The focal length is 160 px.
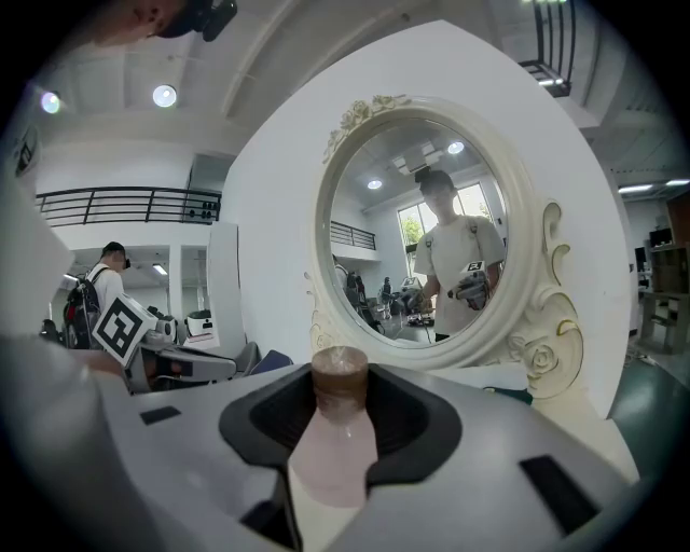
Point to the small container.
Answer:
(336, 442)

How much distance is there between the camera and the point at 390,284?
372mm

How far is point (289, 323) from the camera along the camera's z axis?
0.69 meters

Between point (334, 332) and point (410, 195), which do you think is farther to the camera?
point (334, 332)

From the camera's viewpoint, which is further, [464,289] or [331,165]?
[331,165]

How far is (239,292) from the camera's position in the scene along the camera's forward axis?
138.3cm

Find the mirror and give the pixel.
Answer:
[383, 205]

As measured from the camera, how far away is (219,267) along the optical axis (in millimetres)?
1280

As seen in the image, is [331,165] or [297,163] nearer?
[331,165]

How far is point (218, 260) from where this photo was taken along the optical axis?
1.28 meters

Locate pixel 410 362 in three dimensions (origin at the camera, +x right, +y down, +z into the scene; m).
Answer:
(0.129, 0.166, 0.295)

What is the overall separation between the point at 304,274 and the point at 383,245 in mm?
274

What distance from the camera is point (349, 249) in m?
0.45

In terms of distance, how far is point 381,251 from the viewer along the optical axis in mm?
390

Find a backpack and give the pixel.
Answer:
(82, 312)

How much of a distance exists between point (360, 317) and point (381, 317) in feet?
0.19

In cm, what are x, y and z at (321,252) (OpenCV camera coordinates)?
(-7.4, -8.5, 49.6)

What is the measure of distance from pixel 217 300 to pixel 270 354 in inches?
32.80

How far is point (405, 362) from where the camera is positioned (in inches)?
11.85

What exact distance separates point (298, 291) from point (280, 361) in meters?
0.44
